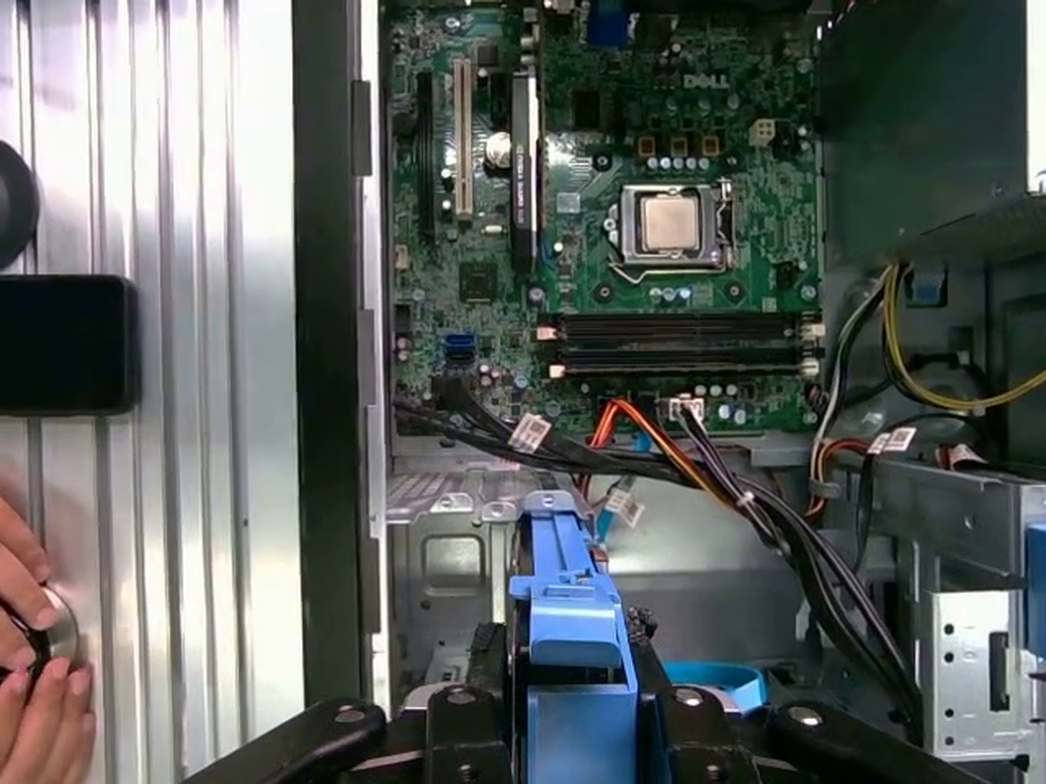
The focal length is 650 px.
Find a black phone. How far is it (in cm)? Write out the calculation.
Pixel: (67, 325)
Edges: (70, 275), (70, 415)
Apparent size = 415 - 275 = 140 px
Actual size ~ 8.0 cm
Depth = focal length * actual size / apparent size = 650 * 8.0 / 140 = 37.1 cm
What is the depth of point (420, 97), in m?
0.359
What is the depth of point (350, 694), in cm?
20.8
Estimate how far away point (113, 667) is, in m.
0.378
